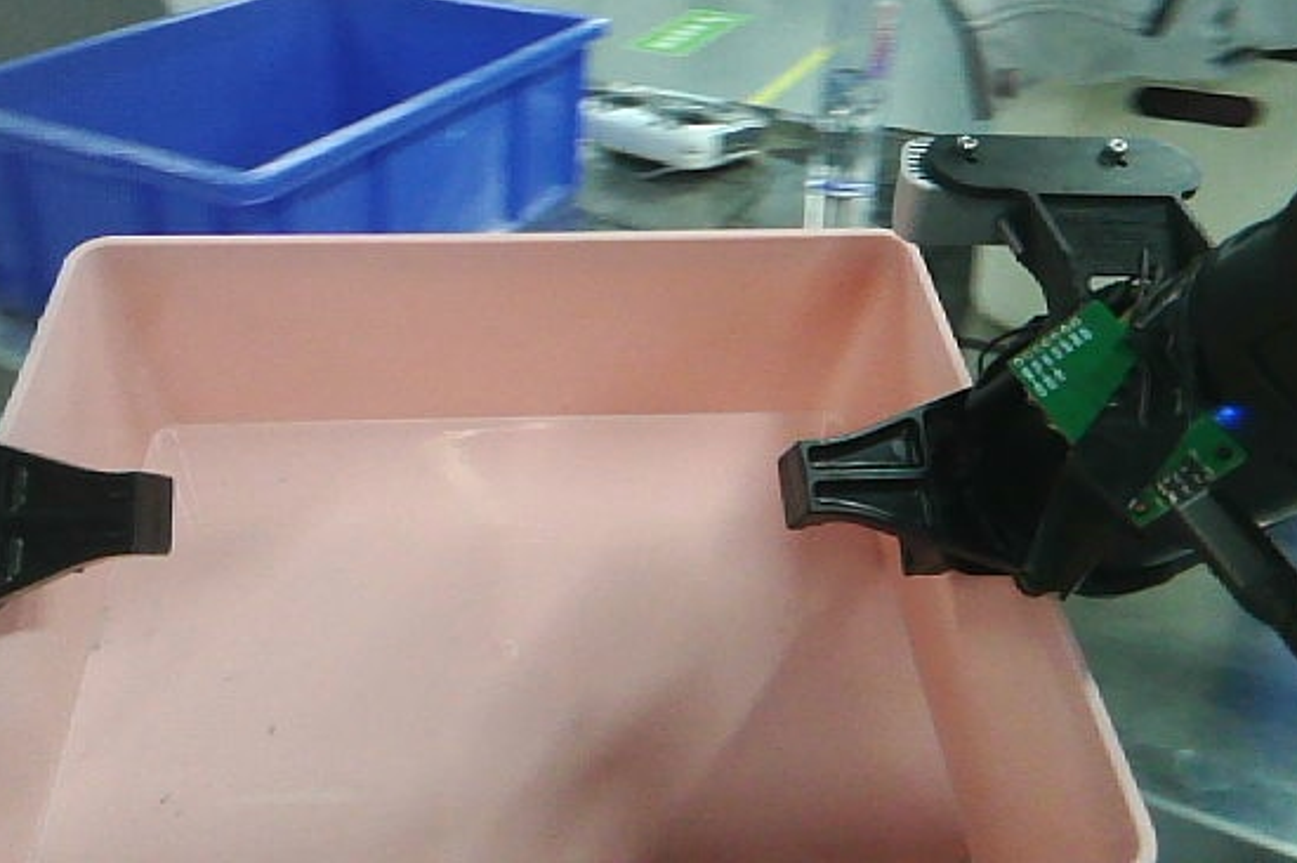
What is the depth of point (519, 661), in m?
0.421
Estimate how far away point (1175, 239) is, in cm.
31.4
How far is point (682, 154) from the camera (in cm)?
115.0
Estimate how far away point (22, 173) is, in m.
0.898
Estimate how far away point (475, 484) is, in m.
0.481
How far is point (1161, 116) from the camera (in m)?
0.789
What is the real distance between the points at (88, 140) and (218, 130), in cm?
31.3
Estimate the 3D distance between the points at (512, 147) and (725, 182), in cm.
27.7
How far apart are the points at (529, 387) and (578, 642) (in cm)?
11.4
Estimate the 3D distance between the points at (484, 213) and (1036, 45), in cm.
43.9
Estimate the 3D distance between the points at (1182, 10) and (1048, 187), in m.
0.440
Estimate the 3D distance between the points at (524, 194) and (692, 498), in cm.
57.7
